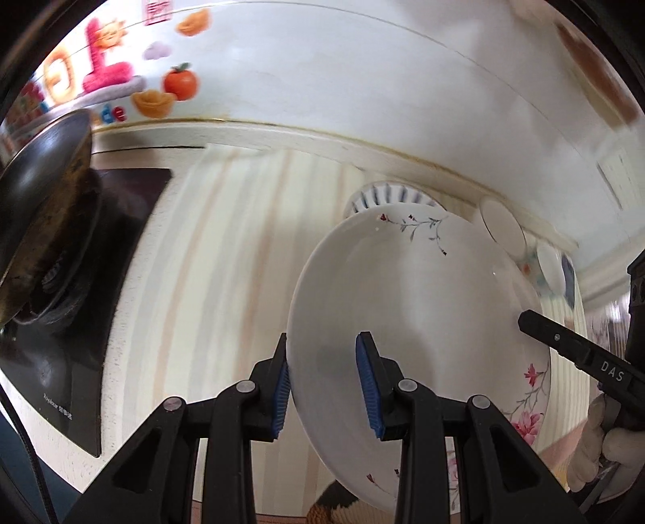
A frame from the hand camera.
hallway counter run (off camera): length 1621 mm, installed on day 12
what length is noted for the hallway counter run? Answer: 1621 mm
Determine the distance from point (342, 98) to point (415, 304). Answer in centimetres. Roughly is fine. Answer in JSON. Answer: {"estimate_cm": 26}
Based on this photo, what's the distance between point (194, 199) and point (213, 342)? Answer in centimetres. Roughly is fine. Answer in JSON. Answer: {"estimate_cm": 18}
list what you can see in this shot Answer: A big white floral plate, a smaller dish with blue stripes, cups, dark pans on a black cooktop, a striped mat, fruit and other stickers on the wall, and black gripper parts.
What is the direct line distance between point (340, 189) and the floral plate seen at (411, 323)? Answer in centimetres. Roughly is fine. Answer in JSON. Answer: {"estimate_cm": 22}
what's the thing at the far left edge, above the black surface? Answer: It's a dark frying pan, tilted up on its side.
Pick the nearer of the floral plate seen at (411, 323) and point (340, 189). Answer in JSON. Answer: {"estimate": "floral plate seen at (411, 323)"}
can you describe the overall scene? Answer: It's a kitchen counter seen through a wide-angle lens, with a cooktop and pans on the left and dishes on a striped mat on the right. Black gripper arms with blue pads reach in from the bottom, and the white wall behind has colorful stickers on it.
